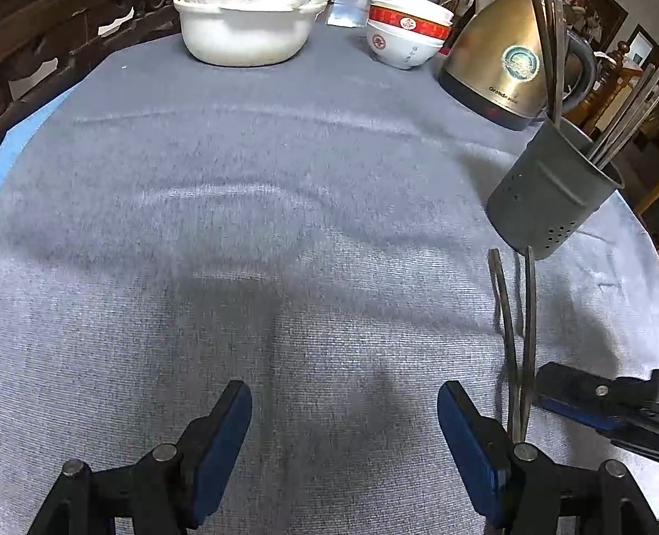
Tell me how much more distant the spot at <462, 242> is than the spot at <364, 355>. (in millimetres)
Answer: 66 millimetres
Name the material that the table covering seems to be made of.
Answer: Woven grey fabric
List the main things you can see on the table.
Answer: Kettle, bowls, white basin, chopsticks, grey holder
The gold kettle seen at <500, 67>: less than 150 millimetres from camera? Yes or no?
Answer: no
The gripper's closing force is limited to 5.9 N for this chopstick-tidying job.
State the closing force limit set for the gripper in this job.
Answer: The closing force limit is 5.9 N.
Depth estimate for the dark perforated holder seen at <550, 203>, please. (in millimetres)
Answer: 200 millimetres
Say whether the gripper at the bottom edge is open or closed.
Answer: The gripper is open.
